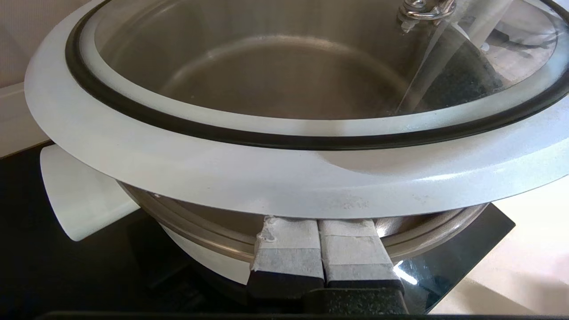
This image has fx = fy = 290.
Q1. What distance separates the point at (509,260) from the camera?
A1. 28.2cm.

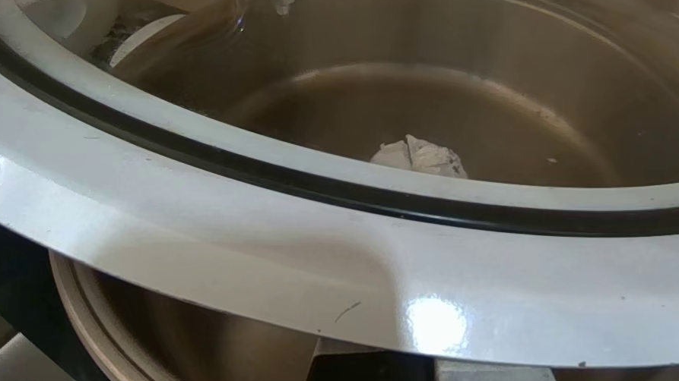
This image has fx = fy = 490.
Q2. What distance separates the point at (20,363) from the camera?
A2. 29.4cm.

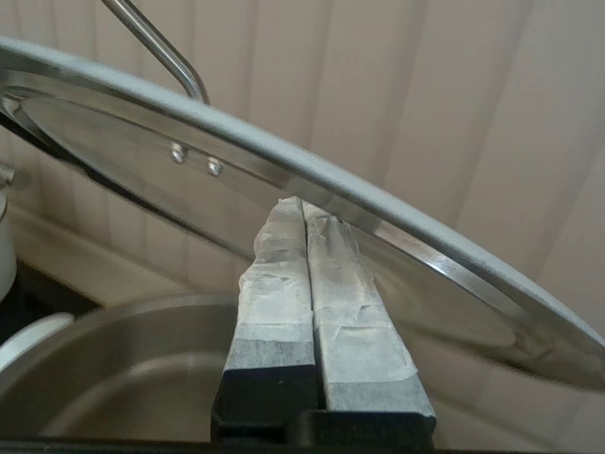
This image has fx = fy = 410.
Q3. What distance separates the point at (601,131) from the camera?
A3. 30.6cm.

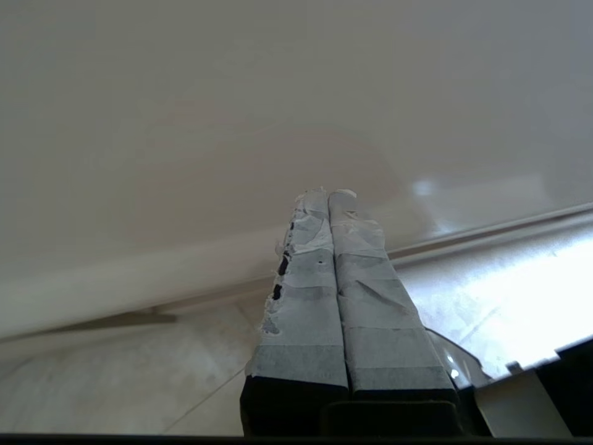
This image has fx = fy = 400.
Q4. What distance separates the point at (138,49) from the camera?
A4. 21.3cm.

